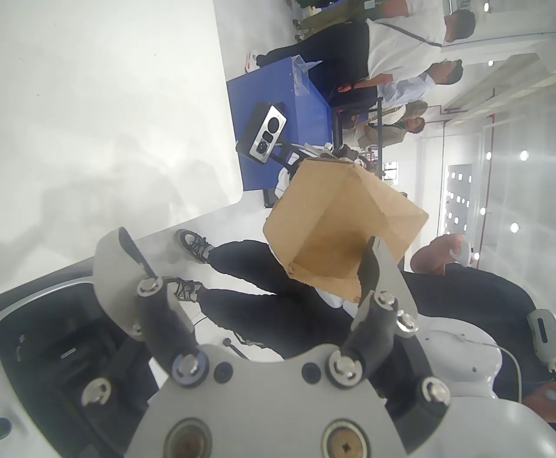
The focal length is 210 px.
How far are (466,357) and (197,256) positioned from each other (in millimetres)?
1247

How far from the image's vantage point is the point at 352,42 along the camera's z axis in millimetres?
1407

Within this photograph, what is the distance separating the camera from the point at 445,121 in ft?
17.157

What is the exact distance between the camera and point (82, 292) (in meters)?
0.604

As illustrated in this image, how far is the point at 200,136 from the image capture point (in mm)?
503

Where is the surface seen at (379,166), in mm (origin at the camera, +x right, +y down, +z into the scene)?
(875, -500, 1638)

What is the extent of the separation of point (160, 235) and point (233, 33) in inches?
68.27

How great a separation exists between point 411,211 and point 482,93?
7521 mm

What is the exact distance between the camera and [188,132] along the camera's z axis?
18.53 inches

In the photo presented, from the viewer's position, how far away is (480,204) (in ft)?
15.760

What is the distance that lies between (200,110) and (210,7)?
29.9 cm

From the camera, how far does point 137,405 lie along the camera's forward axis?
6.3 cm

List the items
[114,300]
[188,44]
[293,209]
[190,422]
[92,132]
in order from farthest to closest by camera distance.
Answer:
[188,44] → [92,132] → [293,209] → [114,300] → [190,422]

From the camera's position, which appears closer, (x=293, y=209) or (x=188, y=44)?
(x=293, y=209)

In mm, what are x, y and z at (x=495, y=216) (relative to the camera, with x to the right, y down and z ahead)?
(5311, -295, 4531)

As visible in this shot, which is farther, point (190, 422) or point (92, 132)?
point (92, 132)

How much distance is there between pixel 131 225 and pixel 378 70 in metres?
1.894

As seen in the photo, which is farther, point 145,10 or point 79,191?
point 145,10

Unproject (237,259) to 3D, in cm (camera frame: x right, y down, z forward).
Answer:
(-14.5, 13.7, 94.5)

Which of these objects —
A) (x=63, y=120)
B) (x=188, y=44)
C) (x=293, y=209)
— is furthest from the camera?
(x=188, y=44)

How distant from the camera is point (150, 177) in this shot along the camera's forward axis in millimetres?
393

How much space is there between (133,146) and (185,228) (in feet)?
3.222

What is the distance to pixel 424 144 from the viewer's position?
5.408m
